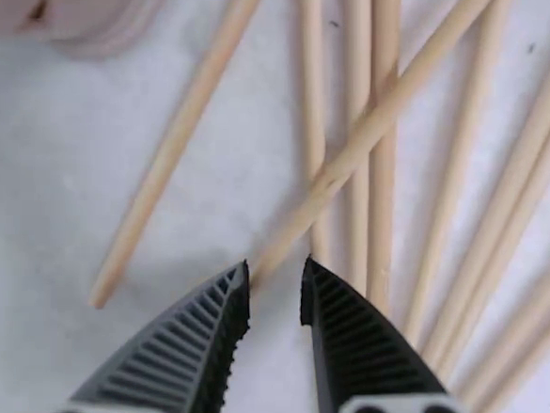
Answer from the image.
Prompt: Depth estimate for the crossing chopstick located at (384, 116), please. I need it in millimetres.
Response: 109 mm

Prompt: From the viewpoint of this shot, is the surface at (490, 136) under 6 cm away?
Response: no

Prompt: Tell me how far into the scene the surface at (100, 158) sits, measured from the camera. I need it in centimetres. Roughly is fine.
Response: 12 cm

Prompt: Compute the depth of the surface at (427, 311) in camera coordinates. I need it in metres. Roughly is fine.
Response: 0.13 m

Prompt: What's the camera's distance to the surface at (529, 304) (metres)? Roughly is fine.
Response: 0.13 m

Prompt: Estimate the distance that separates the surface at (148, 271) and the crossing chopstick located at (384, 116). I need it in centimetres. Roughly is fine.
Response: 8 cm

